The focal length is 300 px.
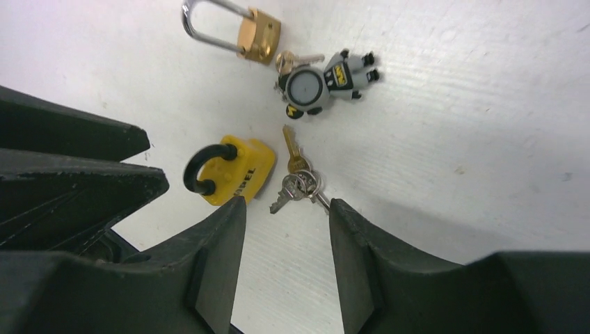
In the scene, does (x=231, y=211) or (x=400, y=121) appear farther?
(x=400, y=121)

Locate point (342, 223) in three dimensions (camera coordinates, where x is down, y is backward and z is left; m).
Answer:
(0.021, -0.111, -0.018)

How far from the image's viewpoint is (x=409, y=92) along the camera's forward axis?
167 mm

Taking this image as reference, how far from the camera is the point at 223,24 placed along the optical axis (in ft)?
0.742

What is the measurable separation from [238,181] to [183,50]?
134mm

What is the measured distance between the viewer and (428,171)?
0.551ft

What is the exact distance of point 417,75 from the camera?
16.4 centimetres

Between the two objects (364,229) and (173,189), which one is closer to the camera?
(364,229)

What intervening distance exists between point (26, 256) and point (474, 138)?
175mm

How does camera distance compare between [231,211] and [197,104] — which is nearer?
[231,211]

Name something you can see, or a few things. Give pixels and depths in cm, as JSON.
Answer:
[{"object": "brass padlock", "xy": [258, 35], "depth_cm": 18.7}, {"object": "yellow padlock", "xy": [232, 175], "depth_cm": 19.0}, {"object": "grey figure keychain", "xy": [321, 83], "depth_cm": 17.4}]

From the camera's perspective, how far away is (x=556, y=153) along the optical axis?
0.139 m

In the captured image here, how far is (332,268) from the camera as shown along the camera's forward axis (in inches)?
8.16

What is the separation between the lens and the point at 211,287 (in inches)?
3.39

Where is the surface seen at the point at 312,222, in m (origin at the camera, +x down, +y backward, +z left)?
(0.039, -0.210, -0.014)

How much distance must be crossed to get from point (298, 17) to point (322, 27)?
0.063ft

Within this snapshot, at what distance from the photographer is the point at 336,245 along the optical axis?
0.416 feet

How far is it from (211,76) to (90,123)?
116 mm
